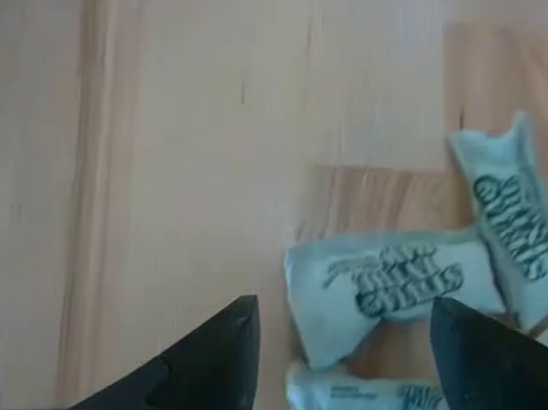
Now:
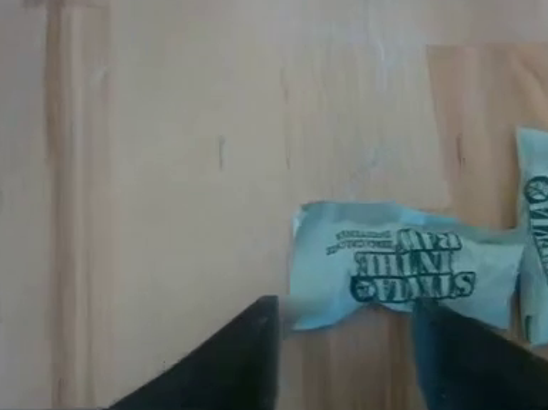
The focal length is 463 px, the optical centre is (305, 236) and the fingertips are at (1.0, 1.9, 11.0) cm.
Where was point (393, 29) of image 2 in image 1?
[418, 1]
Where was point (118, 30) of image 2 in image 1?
out of view
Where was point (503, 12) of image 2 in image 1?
[521, 0]
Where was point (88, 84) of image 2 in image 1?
[123, 9]
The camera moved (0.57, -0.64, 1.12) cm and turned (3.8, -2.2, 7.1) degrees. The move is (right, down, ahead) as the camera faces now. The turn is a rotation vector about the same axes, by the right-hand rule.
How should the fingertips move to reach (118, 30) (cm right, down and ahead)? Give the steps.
Same point in image 1: out of view, so can't triangulate
Depth ~ 12.4 cm
Right of the camera = (x - centre x) * depth / focal length = (118 - 305) * 12.4 / 463 = -5.0 cm
Down from the camera = (y - centre y) * depth / focal length = (30 - 236) * 12.4 / 463 = -5.5 cm
Offset = (right, down, depth) - fingertips = (-5.0, -5.5, 12.4) - (1.0, 1.9, 11.0) = (-6.0, -7.4, 1.4) cm
Between the fingers? no
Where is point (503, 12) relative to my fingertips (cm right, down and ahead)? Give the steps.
Same point in image 1: (521, 0)
Lens distortion: small
With the camera's turn undone = (521, 0) rotated by (-3.8, 2.2, -7.1) degrees = (507, 9)
Shift in x = 507 - 503 = 4 px, too small to triangulate
Depth ~ 13.7 cm
Right of the camera = (x - centre x) * depth / focal length = (503 - 305) * 13.7 / 463 = 5.9 cm
Down from the camera = (y - centre y) * depth / focal length = (12 - 236) * 13.7 / 463 = -6.6 cm
Offset = (right, down, depth) - fingertips = (5.9, -6.6, 13.7) - (1.0, 1.9, 11.0) = (4.9, -8.5, 2.7) cm
Between the fingers? no
